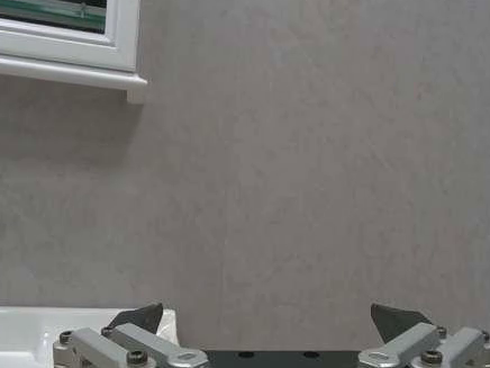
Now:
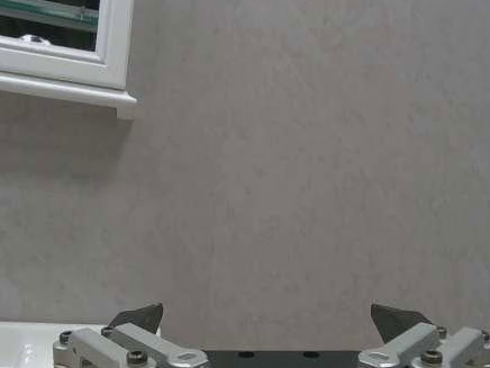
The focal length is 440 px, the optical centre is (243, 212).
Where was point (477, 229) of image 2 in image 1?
[488, 207]
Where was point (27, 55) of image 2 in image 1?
[35, 39]
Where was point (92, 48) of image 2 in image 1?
[101, 31]
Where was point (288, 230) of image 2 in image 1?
[299, 211]
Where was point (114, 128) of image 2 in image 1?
[124, 113]
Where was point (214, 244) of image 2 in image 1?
[226, 227]
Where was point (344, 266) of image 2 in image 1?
[356, 246]
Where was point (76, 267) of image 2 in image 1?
[91, 251]
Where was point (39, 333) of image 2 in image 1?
[57, 317]
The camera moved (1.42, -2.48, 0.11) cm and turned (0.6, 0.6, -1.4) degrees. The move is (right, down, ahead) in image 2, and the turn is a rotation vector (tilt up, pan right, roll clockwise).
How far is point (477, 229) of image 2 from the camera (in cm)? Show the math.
Same point in image 1: (488, 207)
Lens distortion: small
Corrected for the turn = (488, 207) rotated by (-0.6, -0.6, 1.4) degrees = (482, 218)
Shift in y = 218 − 229 = -11 px
Pixels from centre = 218 − 212 = 6 px
Depth = (focal length × move down − pixels from centre × move ahead) / shift = (440 × (-2.48) − 6 × 0.11) / (-11) = (-1091.2 − 0.66) / (-11) = -1091.86 / (-11) = 99.3 cm
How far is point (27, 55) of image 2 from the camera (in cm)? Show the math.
Same point in image 1: (35, 39)
Lens distortion: small
Corrected for the turn = (35, 39) rotated by (-0.6, -0.6, 1.4) degrees = (34, 38)
Shift in y = 38 − 55 = -17 px
Pixels from centre = 38 − 212 = -174 px
Depth = (focal length × move down − pixels from centre × move ahead) / shift = (440 × (-2.48) − (-174) × 0.11) / (-17) = (-1091.2 − (-19.14)) / (-17) = -1072.06 / (-17) = 63.1 cm
